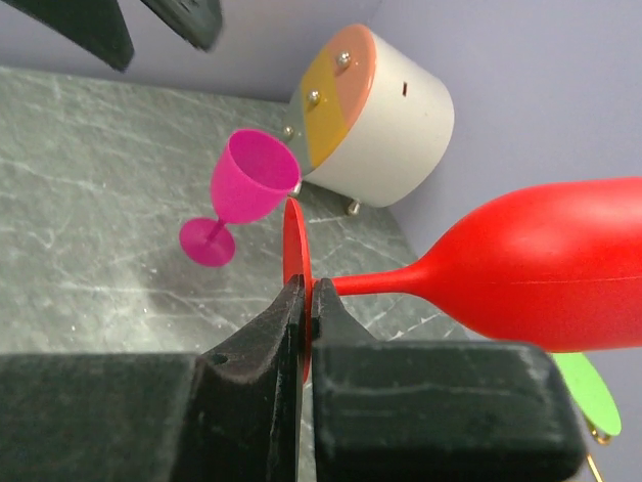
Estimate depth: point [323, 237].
25.9 in

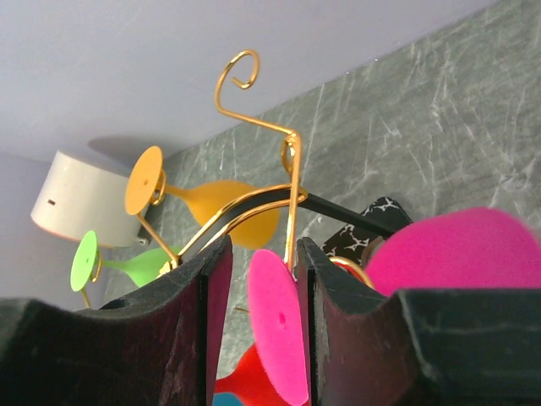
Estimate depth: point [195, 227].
29.8 in

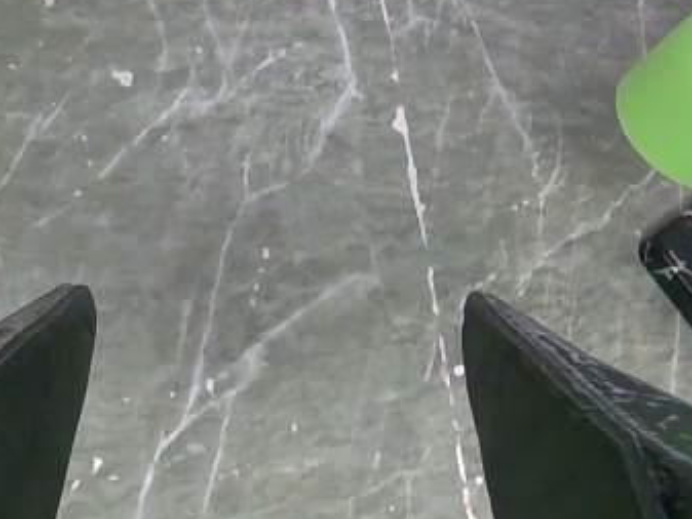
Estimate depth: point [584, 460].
4.0 in

